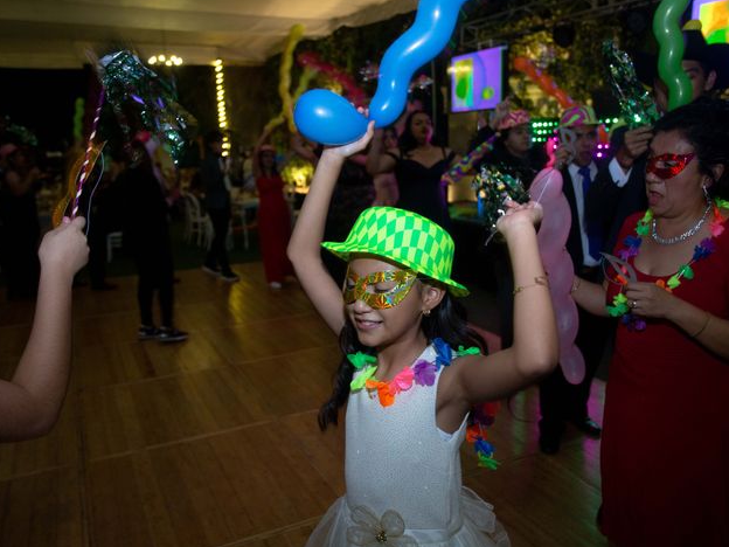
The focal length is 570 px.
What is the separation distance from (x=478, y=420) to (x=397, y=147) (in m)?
3.19

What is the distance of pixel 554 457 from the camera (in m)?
3.01

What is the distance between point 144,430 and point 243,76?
13.0 metres

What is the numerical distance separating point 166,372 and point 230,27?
5.76 meters

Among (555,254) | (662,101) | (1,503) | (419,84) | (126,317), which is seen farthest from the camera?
(126,317)

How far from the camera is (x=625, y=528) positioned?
5.84ft

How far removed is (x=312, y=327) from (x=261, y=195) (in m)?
2.19

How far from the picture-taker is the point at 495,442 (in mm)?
3172

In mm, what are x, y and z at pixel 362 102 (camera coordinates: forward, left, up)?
(5138, 16, 1547)

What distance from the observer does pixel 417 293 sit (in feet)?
4.63

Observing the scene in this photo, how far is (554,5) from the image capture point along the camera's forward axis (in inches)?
238

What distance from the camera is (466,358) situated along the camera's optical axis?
137cm

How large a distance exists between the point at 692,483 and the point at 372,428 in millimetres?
983

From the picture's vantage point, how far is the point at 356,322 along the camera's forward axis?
1407mm

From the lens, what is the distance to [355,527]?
4.69 ft

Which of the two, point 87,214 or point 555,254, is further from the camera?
point 555,254

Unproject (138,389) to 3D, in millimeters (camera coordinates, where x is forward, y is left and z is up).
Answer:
(4013, 1593, -819)

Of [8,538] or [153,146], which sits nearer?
[8,538]

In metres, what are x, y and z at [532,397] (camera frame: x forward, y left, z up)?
(3.74, -1.10, -0.82)

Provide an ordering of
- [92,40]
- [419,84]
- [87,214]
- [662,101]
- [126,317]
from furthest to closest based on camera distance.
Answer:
[92,40], [126,317], [419,84], [662,101], [87,214]

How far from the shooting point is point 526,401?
3.69 m

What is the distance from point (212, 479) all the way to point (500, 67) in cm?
570

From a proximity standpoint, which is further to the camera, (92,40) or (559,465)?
(92,40)
